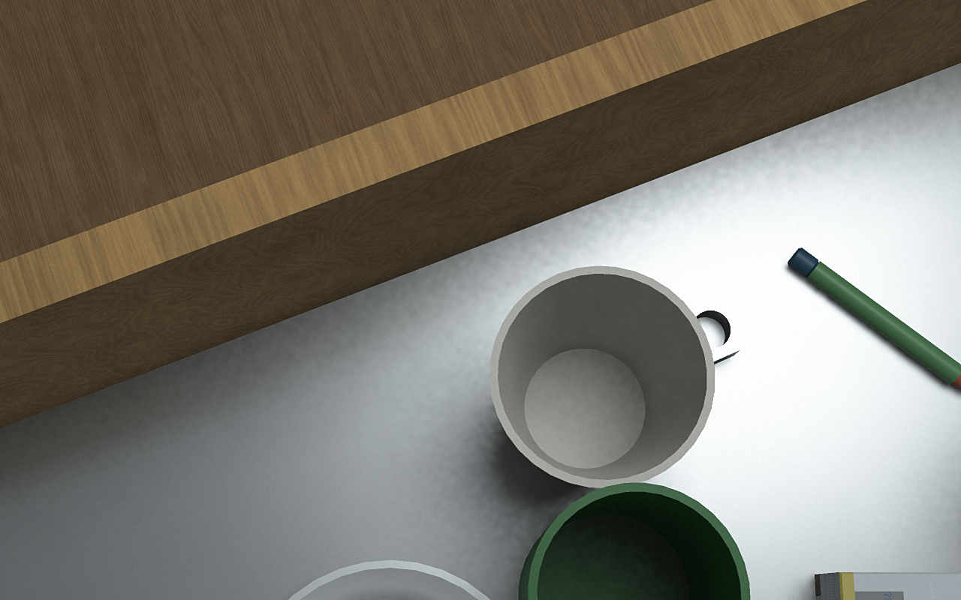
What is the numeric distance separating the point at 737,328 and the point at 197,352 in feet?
0.76

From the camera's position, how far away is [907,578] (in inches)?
18.99

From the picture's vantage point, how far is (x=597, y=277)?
0.47m

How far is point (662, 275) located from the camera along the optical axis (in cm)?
55.0

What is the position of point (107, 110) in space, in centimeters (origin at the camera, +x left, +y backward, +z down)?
(44.5, -149.9, -22.6)

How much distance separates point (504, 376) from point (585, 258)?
0.10 metres

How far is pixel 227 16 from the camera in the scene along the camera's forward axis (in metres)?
1.53

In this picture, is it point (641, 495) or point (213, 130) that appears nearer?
point (641, 495)

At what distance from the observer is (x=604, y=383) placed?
53.5cm

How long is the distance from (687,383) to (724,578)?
0.251 ft

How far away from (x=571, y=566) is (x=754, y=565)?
0.08 meters

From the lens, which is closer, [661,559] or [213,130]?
[661,559]

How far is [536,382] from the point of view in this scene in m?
0.54

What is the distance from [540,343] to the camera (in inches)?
20.10

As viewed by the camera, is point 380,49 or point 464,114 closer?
point 464,114

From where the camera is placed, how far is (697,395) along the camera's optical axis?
18.22 inches

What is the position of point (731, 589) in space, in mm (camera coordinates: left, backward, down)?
(-85, -427, 99)
